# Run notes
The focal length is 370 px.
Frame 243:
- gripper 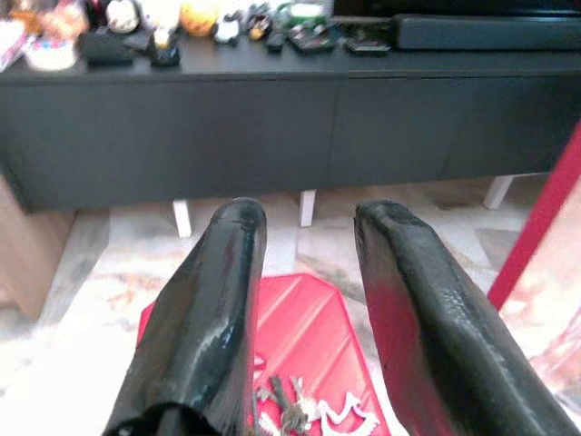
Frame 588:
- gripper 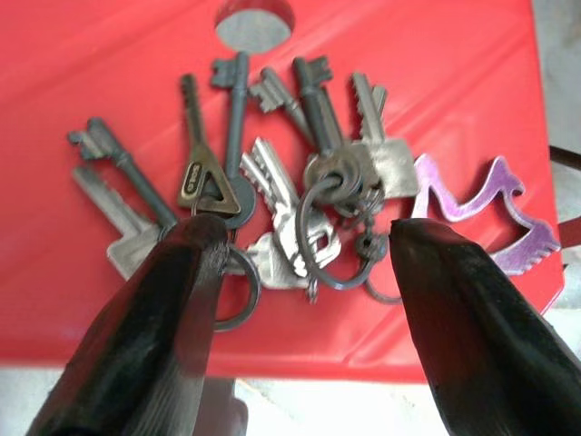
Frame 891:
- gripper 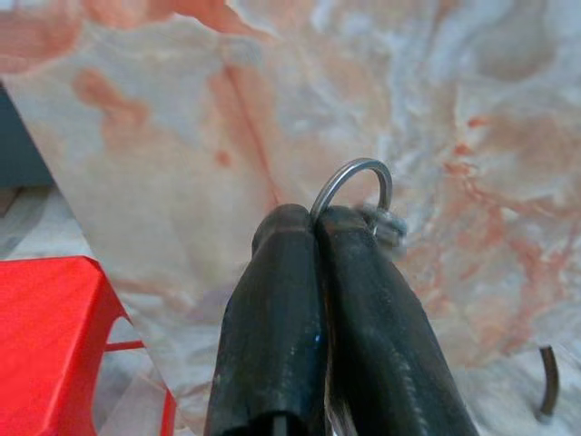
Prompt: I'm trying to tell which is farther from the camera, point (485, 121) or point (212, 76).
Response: Point (485, 121)

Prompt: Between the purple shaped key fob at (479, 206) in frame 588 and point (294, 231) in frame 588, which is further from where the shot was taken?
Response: The purple shaped key fob at (479, 206) in frame 588

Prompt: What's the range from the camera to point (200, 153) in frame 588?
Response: About 12.5 cm

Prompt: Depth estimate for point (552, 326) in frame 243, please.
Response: About 41.5 cm

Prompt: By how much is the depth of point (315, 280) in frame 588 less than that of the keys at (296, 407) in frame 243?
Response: 25.3 cm

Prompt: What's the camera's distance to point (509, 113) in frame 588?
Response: About 15.4 cm

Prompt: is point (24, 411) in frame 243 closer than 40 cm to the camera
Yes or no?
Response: No

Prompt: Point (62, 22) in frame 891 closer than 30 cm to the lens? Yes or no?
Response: Yes

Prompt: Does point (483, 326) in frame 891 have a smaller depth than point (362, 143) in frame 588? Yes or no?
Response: No

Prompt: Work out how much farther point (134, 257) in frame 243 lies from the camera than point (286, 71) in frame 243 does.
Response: About 28.4 cm

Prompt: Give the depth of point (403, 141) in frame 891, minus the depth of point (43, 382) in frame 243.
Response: -55.1 cm

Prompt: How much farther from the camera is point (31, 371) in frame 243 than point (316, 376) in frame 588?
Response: 72.0 cm

